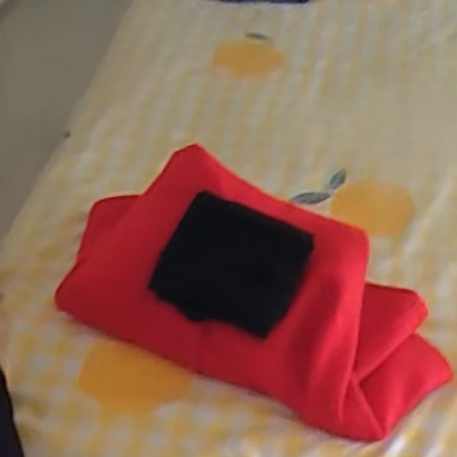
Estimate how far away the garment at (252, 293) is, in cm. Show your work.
Endpoints: (89, 212), (451, 373)
True size ~ 39.0 cm
Size in the image = sqrt((451 - 89)**2 + (373 - 212)**2) = 396 px
Focal length ~ 750 px
Distance = focal length * true size / size in the image = 750 * 39.0 / 396 = 73.9 cm
